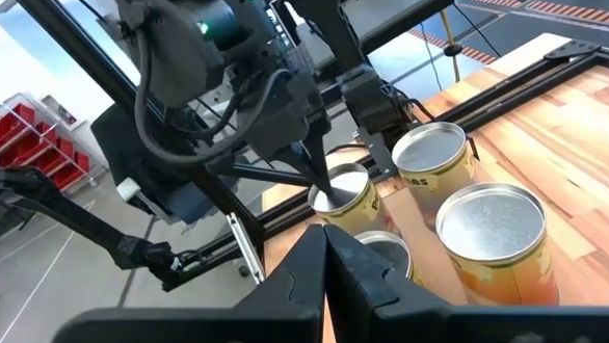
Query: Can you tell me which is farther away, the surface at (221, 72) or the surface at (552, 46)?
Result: the surface at (552, 46)
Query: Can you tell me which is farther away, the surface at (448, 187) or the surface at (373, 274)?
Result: the surface at (448, 187)
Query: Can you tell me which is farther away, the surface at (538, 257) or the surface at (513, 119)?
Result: the surface at (513, 119)
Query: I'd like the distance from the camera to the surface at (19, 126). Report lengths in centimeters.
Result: around 480.6 cm
